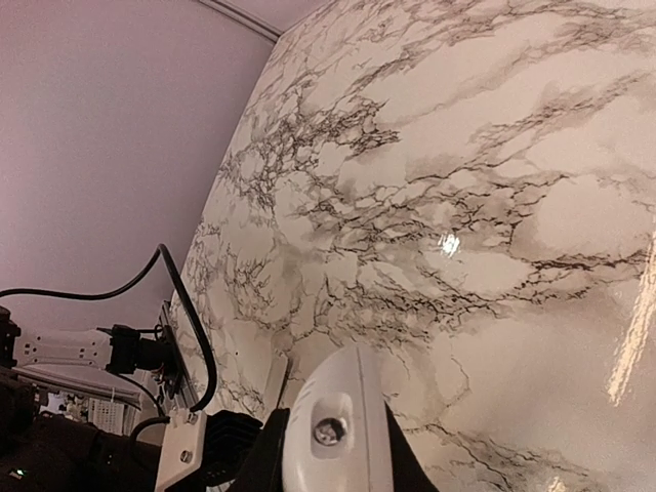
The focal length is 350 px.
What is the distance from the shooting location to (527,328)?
15.5cm

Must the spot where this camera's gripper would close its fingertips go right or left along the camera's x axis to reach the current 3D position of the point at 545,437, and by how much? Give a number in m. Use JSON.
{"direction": "right", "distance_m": 0.105}

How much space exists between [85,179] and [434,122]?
28.68 inches

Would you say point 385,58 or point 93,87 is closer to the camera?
point 385,58

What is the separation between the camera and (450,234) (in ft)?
0.71

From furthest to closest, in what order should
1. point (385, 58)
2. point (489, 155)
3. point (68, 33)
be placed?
point (68, 33) → point (385, 58) → point (489, 155)

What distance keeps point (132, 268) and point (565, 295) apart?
81.9cm

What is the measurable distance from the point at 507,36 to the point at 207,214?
622mm

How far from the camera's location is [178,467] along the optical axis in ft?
0.52

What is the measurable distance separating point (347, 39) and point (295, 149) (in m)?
0.17

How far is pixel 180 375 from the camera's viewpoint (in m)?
0.55

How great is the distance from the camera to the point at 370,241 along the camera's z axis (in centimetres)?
27.6

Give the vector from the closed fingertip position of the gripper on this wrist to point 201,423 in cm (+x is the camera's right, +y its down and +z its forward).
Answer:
(-6.8, 4.9, 7.7)

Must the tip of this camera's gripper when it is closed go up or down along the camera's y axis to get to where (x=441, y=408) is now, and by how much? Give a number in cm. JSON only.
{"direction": "down", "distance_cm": 4.3}

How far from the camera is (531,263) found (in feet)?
0.54

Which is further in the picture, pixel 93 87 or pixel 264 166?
pixel 93 87

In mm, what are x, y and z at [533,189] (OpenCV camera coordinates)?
(121, -31, 174)

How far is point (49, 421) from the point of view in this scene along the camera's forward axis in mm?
175

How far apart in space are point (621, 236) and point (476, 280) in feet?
0.29

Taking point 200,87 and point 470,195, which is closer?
point 470,195

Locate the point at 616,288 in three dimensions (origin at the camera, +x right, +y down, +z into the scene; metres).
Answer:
(0.137, 0.021, 0.122)

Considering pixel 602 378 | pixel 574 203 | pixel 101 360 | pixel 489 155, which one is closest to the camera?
pixel 602 378

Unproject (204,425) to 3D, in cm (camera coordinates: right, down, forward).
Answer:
(-6.4, 10.2, 17.2)

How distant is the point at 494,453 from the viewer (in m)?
0.14

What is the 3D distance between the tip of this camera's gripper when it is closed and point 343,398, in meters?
0.04

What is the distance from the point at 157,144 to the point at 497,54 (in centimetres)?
72.2

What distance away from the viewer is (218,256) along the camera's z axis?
557 mm
